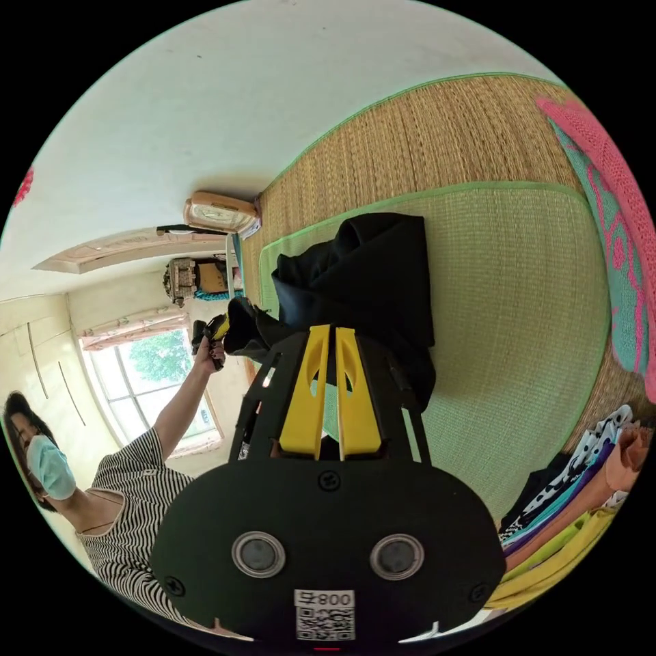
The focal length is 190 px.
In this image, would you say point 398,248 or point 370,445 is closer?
point 370,445

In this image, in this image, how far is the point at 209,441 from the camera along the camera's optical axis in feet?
10.537

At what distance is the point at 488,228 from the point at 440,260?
0.319ft

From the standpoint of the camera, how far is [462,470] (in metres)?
0.296

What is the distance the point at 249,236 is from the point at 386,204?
856 mm

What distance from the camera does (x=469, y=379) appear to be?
0.276 metres

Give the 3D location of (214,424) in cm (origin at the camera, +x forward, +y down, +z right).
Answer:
(329.6, 189.8, -244.3)

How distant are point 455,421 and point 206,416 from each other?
4.255 meters

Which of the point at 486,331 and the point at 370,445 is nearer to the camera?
the point at 370,445

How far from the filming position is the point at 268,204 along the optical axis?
0.687m

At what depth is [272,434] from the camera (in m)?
0.061

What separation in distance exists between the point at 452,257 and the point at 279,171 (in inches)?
27.36

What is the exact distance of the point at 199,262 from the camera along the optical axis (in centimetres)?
202.1

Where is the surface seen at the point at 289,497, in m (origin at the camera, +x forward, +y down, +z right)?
(0.040, 0.044, -0.011)

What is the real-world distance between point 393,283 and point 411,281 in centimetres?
2.9

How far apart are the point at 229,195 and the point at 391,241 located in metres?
0.841

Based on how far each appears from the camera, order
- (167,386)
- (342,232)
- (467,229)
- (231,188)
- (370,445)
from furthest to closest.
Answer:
(167,386)
(231,188)
(342,232)
(467,229)
(370,445)

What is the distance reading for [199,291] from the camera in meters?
2.096

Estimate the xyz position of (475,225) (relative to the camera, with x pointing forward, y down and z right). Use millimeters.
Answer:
(215, -164, 220)

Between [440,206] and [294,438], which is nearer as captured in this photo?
[294,438]

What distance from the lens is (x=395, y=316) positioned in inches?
12.41

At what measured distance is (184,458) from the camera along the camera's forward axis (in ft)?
9.213

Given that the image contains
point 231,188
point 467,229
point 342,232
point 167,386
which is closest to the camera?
point 467,229
